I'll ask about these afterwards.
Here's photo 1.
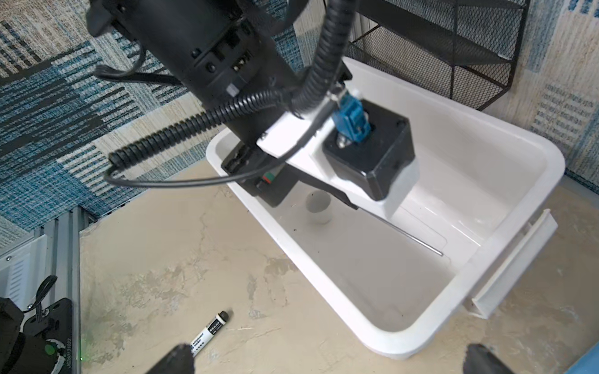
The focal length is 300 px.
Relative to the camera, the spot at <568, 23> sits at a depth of 34.8 centimetres.
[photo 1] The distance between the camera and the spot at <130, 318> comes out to 48.5 centimetres.
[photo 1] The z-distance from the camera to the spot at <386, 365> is 33.9 centimetres.
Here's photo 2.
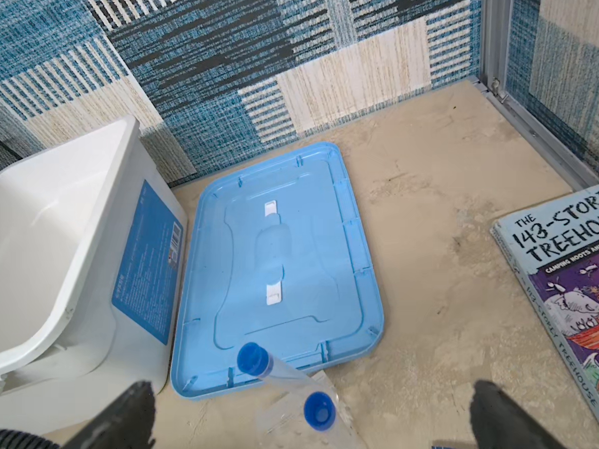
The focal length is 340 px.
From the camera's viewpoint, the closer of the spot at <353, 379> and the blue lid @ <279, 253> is the spot at <353, 379>.
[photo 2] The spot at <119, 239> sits 37.9 centimetres from the camera.
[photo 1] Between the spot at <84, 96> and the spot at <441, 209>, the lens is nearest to the spot at <441, 209>.
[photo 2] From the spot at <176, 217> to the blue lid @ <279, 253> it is 18.0 centimetres.
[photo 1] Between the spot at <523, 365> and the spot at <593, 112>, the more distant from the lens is the spot at <593, 112>.
